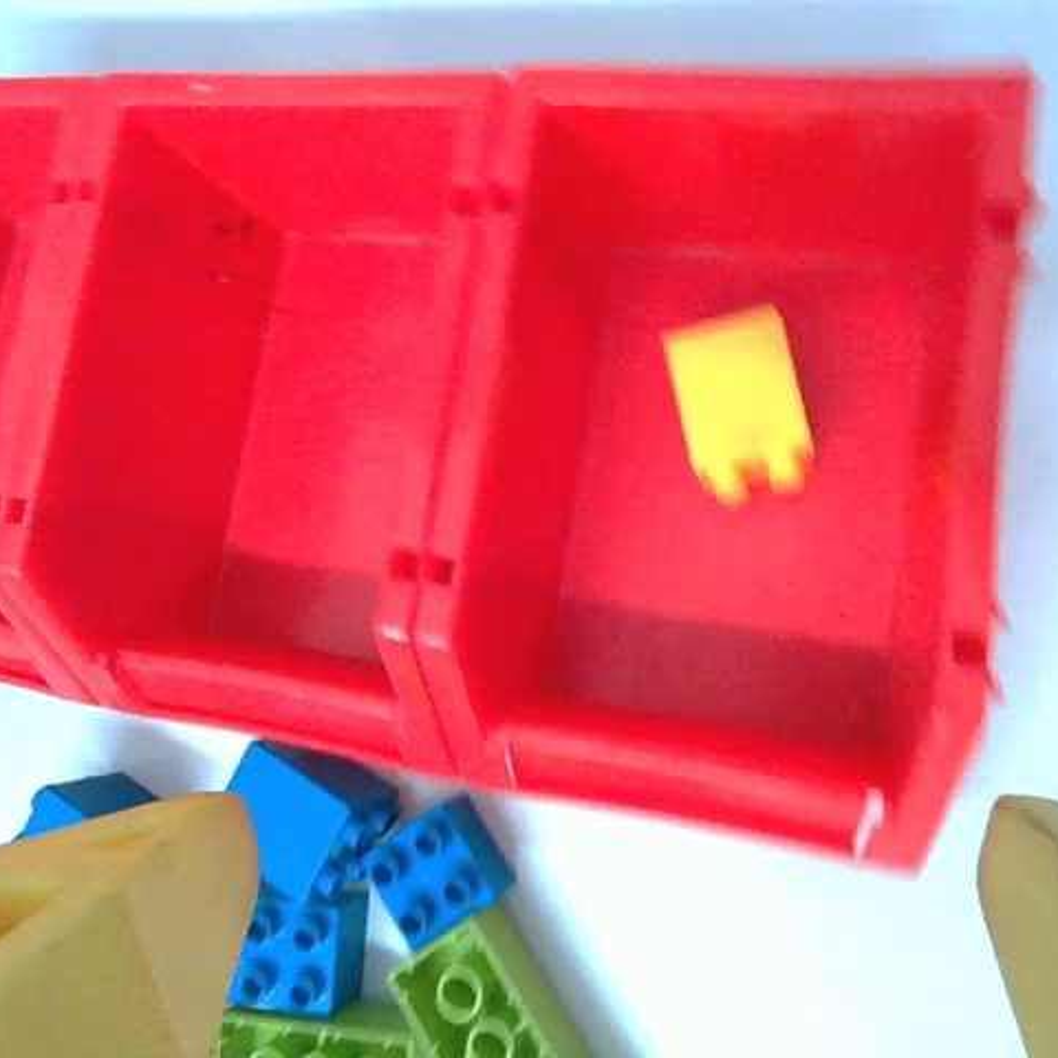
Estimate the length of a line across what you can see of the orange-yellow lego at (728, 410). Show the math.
Physical size ≈ 3.1 cm
Opposite edges: (683, 421), (799, 394)
Size in pixels = √((799 - 683)² + (421 - 394)²) = 119 px
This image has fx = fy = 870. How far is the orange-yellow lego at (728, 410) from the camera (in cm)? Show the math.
Distance = focal length × physical size / size in pixels = 870 × 3.1 / 119 = 22.7 cm
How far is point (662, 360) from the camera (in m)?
0.270
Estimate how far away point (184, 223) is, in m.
0.260
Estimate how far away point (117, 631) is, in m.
0.255
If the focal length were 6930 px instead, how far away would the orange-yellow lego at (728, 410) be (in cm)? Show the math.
Distance = focal length × physical size / size in pixels = 6930 × 3.1 / 119 = 180.5 cm
